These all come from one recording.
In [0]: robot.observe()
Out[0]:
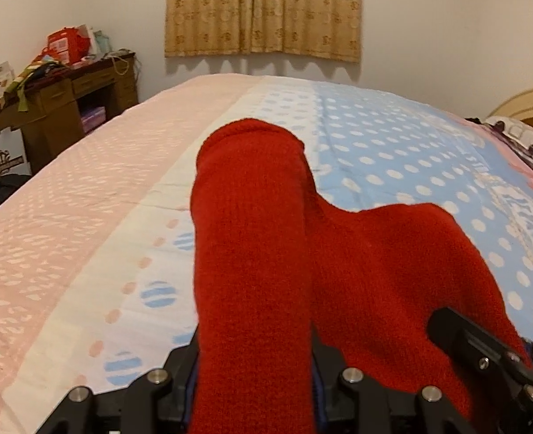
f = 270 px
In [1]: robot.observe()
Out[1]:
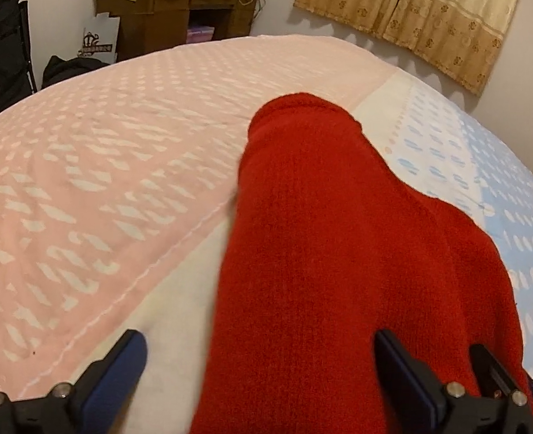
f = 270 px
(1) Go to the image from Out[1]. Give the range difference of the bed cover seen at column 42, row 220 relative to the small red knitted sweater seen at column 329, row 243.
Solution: Depth difference is 2.3cm.
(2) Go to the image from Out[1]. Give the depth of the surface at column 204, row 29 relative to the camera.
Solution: 154.8cm from the camera.
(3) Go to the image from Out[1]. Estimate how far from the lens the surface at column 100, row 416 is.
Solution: Looks like 5.5cm.
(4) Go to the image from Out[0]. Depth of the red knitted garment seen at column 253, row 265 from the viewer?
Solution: Around 10.3cm.
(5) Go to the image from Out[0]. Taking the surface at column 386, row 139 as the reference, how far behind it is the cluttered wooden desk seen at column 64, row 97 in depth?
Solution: The cluttered wooden desk seen at column 64, row 97 sits 65.9cm further back.
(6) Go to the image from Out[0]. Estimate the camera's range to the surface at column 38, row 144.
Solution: Maybe 117.5cm.
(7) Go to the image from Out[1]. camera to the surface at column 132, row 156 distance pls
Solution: The depth is 17.1cm.
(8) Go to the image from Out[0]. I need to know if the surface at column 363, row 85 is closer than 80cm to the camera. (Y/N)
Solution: N.
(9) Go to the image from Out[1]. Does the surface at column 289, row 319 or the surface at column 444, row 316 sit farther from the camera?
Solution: The farther one is the surface at column 444, row 316.
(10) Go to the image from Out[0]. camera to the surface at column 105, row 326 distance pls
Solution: Looks like 17.9cm.
